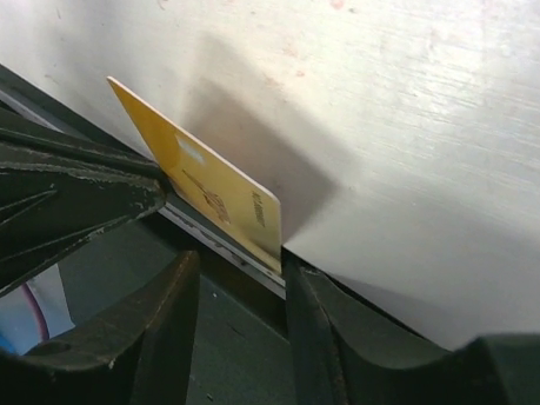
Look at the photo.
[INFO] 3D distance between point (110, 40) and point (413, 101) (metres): 0.119
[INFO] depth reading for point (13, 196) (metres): 0.147
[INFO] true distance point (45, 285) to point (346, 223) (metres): 0.311
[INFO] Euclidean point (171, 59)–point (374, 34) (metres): 0.072
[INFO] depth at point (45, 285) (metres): 0.351
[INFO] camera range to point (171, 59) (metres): 0.142
